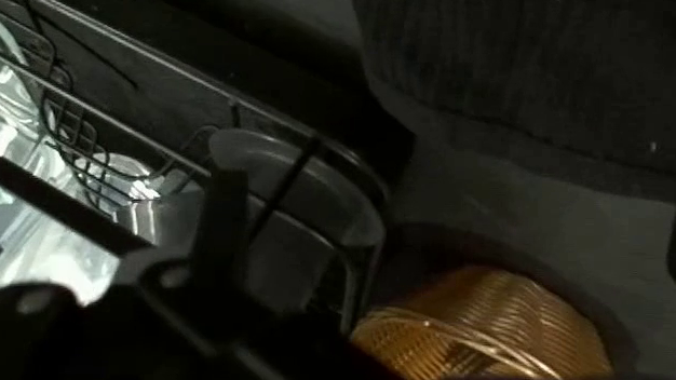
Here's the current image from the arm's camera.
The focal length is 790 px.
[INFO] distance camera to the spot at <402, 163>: 0.34 meters.
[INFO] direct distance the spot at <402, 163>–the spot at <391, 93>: 0.05 meters.
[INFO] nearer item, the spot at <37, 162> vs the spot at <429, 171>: The spot at <429, 171>.
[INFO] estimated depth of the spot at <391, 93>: 0.29 meters.
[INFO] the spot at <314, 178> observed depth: 0.30 meters.
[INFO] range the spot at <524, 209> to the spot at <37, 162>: 0.27 meters.
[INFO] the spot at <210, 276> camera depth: 0.12 meters.
